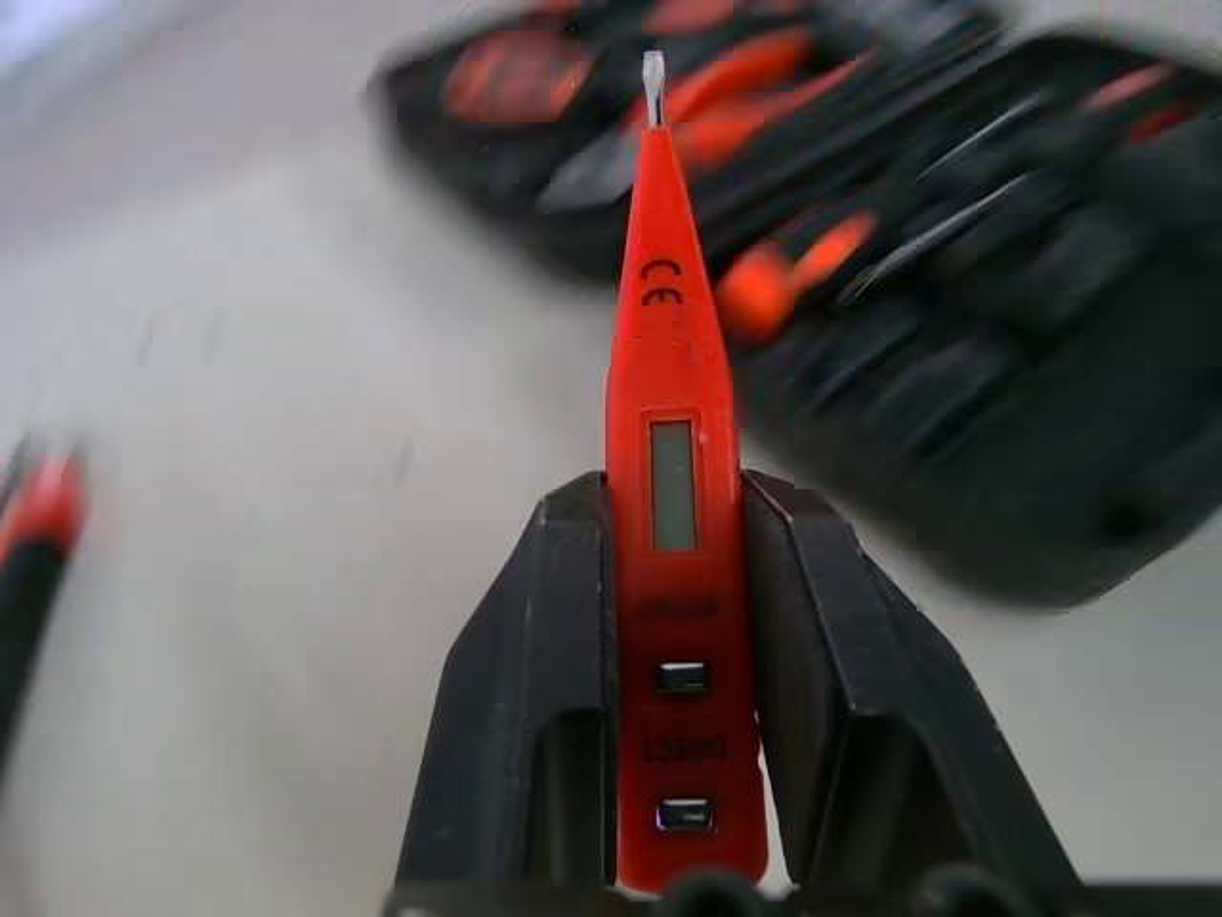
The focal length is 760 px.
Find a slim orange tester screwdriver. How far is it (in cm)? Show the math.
Pixel: (667, 476)
Endpoints: (606, 472), (739, 468)
Apparent size = sqrt((739 - 606)^2 + (472 - 468)^2) = 133 px
Physical size: about 1.5 cm
Distance = focal length * physical size / apparent size = 760 * 1.5 / 133 = 8.6 cm
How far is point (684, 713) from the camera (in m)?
0.081
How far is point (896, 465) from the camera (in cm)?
16.0
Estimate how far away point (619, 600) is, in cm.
8.3
